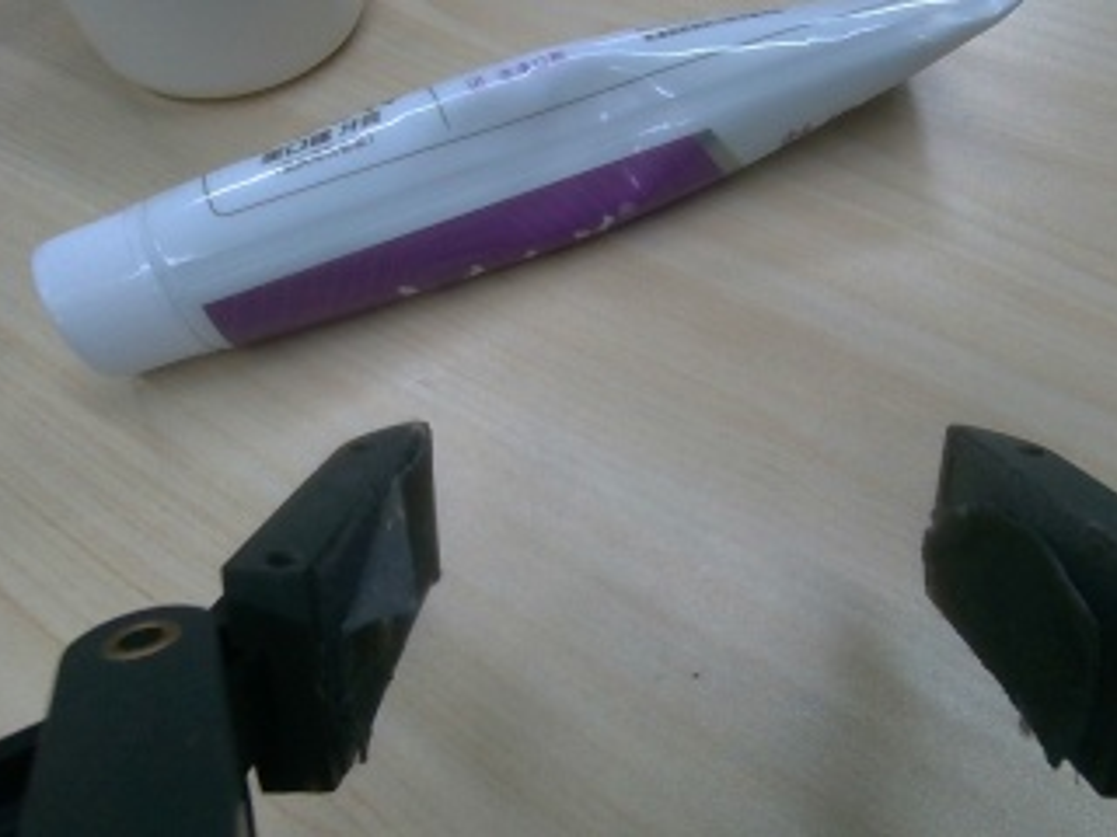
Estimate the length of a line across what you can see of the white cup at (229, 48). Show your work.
True size ≈ 5.4 cm
Edge pixels: (99, 48), (333, 48)
Apparent size = 333 - 99 = 234 px
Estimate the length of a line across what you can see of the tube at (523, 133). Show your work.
True size ≈ 3.6 cm
Edge pixels: (500, 65), (562, 247)
Apparent size = √((562 - 500)² + (247 - 65)²) = 192 px
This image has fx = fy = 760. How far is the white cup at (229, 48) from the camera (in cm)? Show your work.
Depth = focal length · true size / apparent size = 760 · 5.4 / 234 = 17.5 cm
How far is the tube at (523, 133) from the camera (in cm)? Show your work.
Depth = focal length · true size / apparent size = 760 · 3.6 / 192 = 14.2 cm
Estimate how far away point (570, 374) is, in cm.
14.7
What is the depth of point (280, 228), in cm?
13.4
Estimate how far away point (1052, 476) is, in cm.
7.9
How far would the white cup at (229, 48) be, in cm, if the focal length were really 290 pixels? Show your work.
Depth = focal length · true size / apparent size = 290 · 5.4 / 234 = 6.7 cm
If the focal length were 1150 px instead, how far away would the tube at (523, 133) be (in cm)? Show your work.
Depth = focal length · true size / apparent size = 1150 · 3.6 / 192 = 21.6 cm
